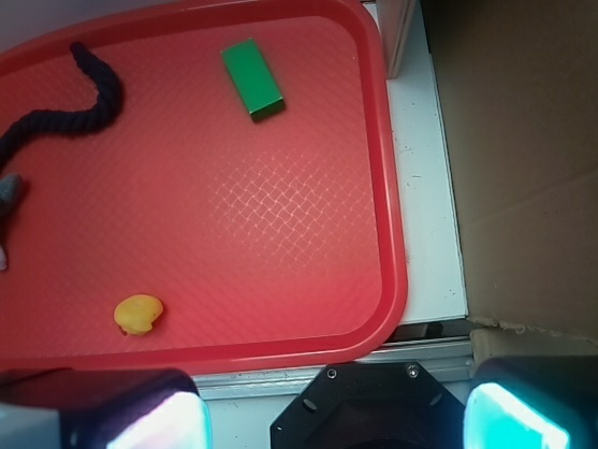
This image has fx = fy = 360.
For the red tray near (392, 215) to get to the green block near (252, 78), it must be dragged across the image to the left.
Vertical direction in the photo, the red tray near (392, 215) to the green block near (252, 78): up.
